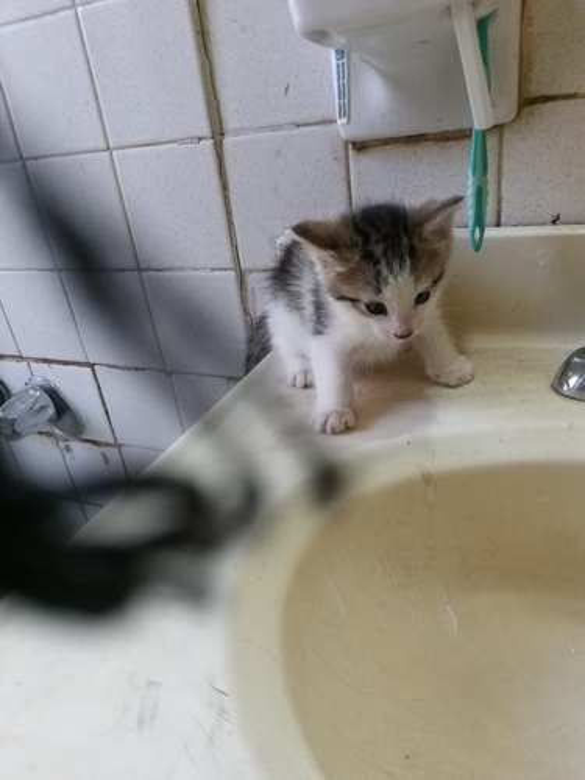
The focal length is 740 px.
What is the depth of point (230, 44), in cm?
48.9
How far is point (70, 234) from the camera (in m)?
0.621
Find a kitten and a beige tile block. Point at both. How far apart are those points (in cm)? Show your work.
Kitten: at (359, 303), depth ≈ 48.0 cm
Beige tile block: at (420, 172), depth ≈ 48.5 cm
Difference across the image ≈ 9.6 cm
Depth difference = 48.5 − 48.0 = 0.5 cm
Straight-line distance = √(difference across the image² + depth difference²) = √(9.6² + 0.5²) = 9.6 cm
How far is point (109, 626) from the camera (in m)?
0.307
